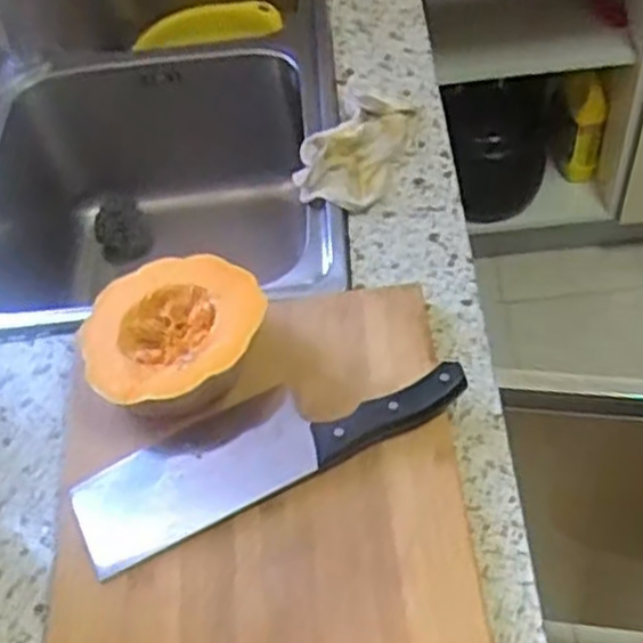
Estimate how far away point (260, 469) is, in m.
0.61
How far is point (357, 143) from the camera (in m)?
0.80
